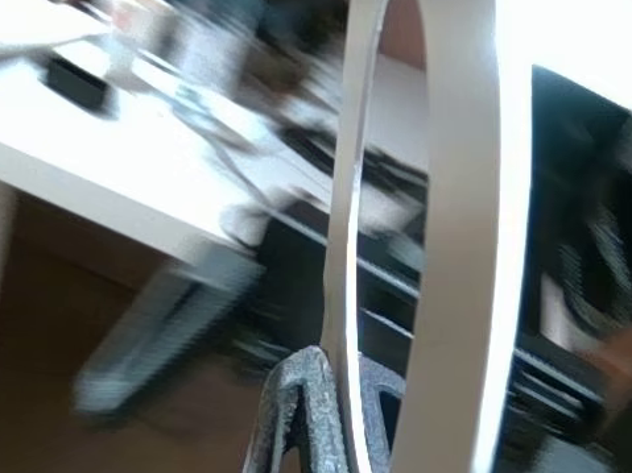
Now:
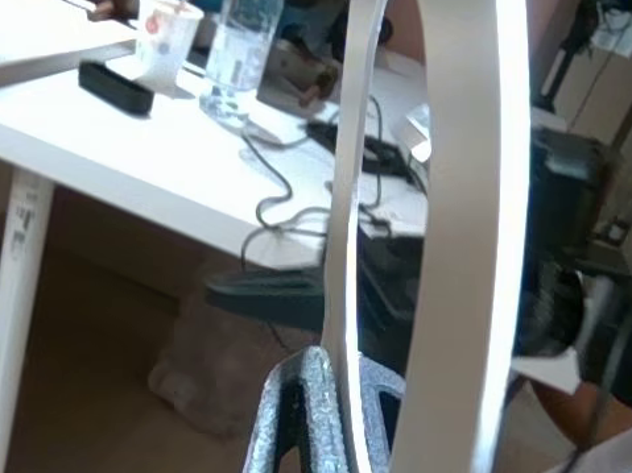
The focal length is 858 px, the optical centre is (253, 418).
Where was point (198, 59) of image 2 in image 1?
[168, 56]
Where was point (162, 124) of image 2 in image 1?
[127, 125]
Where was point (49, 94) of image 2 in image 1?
[8, 90]
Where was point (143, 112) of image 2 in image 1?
[108, 111]
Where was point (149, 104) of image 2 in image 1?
[115, 103]
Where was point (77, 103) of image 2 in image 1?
[38, 100]
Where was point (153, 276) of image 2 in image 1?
[113, 268]
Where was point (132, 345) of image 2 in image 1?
[90, 341]
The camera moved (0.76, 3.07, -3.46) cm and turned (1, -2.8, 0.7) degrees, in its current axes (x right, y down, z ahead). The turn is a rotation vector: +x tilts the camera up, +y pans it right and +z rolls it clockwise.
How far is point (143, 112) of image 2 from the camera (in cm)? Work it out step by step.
In image 1: (108, 111)
Lens distortion: small
With the camera's turn undone = (108, 111) rotated by (-1, 2.8, -0.7) degrees = (148, 131)
Shift in y = 131 - 112 = 19 px
Pixels from centre = 131 - 418 = -287 px
Depth = (focal length * move down - pixels from centre * move ahead) / shift = (858 * 3.07 - (-287) * (-3.46)) / 19 = (2634.06 - 993.02) / 19 = 1641.04 / 19 = 86.4 cm
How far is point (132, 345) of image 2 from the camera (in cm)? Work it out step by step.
In image 1: (90, 341)
Lens distortion: small
With the camera's turn undone = (90, 341) rotated by (-1, 2.8, -0.7) degrees = (132, 358)
Shift in y = 358 - 345 = 13 px
Pixels from centre = 358 - 418 = -60 px
Depth = (focal length * move down - pixels from centre * move ahead) / shift = (858 * 3.07 - (-60) * (-3.46)) / 13 = (2634.06 - 207.6) / 13 = 2426.46 / 13 = 186.7 cm
